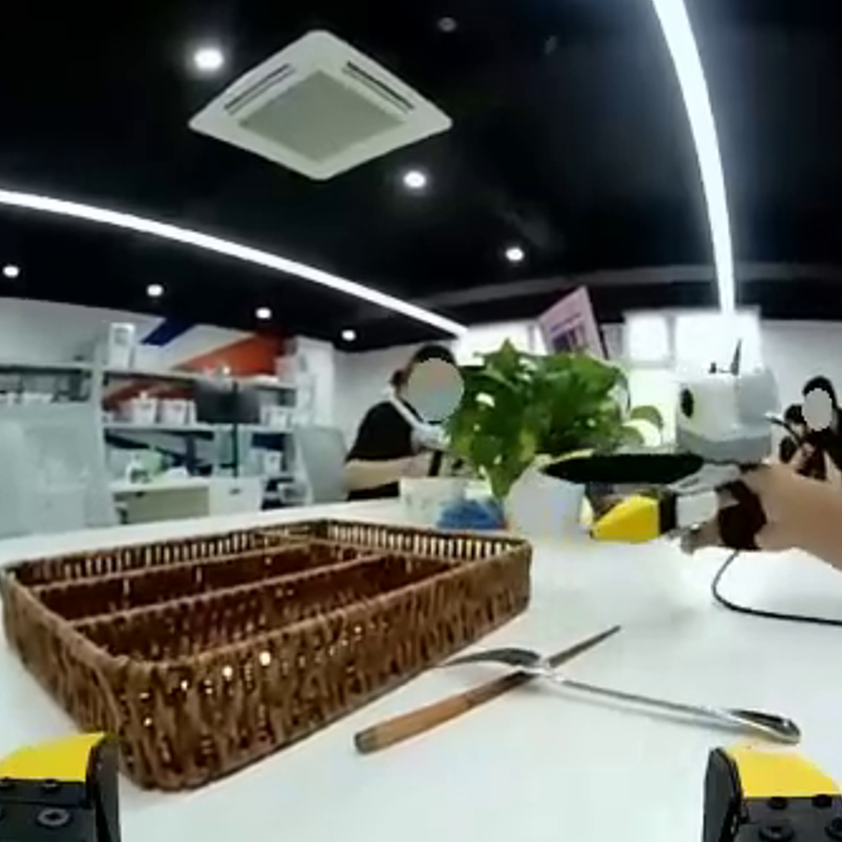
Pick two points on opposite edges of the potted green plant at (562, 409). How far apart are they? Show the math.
True size ≈ 26.3 cm
Edge pixels: (484, 478), (611, 367)
Size in the image = √((611 - 484)² + (478 - 367)²) = 169 px
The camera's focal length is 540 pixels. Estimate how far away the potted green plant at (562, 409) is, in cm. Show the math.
Depth = focal length · true size / size in the image = 540 · 26.3 / 169 = 84.0 cm
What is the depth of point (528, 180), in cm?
288.6
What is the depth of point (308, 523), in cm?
55.0
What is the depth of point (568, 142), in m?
2.450
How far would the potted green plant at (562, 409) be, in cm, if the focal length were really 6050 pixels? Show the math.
Depth = focal length · true size / size in the image = 6050 · 26.3 / 169 = 941.5 cm
